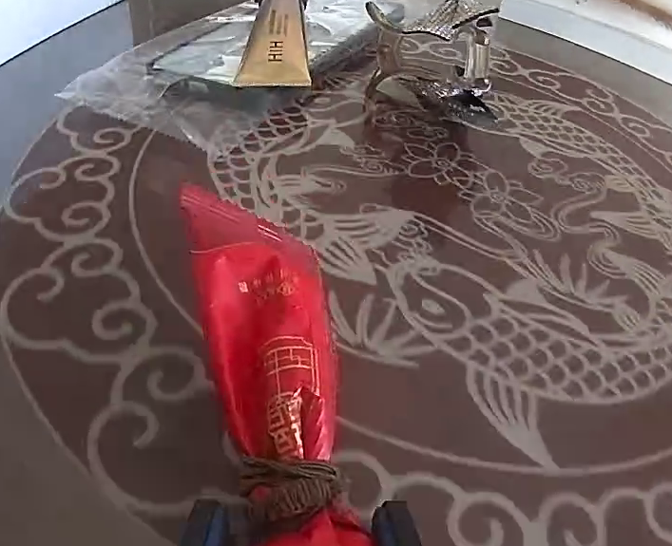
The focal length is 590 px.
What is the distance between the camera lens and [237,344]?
0.121 metres

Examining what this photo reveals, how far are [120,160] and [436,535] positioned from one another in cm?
18.4

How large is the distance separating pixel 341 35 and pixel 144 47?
0.362 feet

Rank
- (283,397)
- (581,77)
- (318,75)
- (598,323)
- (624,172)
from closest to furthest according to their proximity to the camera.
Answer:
(283,397) → (598,323) → (624,172) → (318,75) → (581,77)

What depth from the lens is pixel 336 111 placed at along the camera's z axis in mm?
260

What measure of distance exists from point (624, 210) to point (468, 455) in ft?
0.476

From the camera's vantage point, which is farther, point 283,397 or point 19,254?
point 19,254

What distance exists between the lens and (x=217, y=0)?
1.233 ft

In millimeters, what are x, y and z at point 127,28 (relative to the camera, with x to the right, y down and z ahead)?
(-128, -161, 335)

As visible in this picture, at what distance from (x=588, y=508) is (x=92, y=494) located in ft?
0.413

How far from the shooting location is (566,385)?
0.160 meters

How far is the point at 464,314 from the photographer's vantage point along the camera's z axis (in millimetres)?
176

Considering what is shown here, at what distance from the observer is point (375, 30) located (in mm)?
325

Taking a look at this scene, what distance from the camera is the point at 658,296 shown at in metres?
0.192

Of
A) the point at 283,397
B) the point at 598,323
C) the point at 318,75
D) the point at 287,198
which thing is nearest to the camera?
the point at 283,397

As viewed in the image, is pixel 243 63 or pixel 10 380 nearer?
pixel 10 380

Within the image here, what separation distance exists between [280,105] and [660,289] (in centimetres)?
17.7

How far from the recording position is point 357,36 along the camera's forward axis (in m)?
0.305

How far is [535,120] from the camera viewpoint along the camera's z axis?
27.5cm

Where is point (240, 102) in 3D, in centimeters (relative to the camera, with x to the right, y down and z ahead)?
(-4.2, -7.8, 25.4)

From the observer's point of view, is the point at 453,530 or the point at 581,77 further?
the point at 581,77

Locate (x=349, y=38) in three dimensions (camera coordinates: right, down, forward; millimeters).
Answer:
(9, -127, 299)

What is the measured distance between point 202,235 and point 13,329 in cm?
7.4
